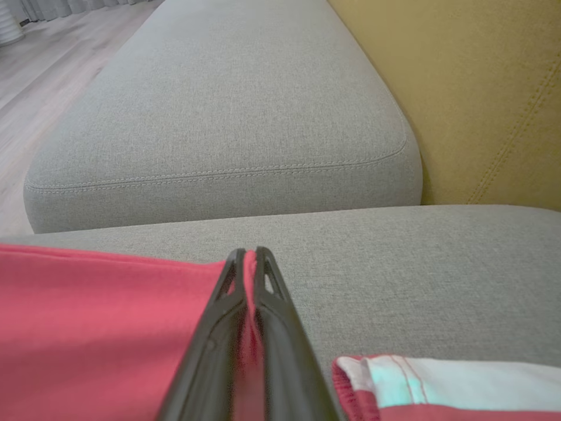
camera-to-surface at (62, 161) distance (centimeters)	34.8
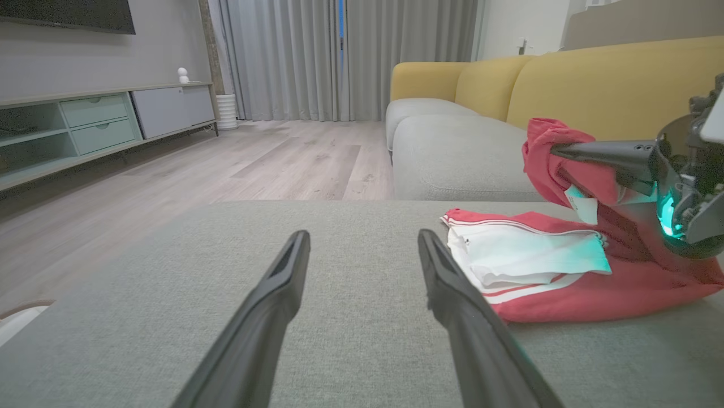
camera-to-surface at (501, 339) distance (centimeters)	6.3
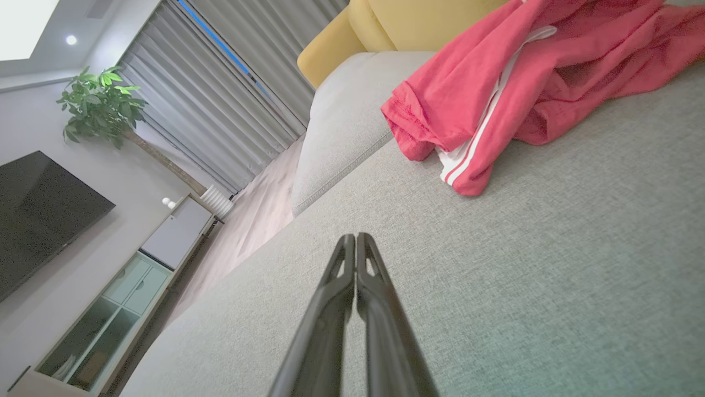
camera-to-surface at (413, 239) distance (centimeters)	21.7
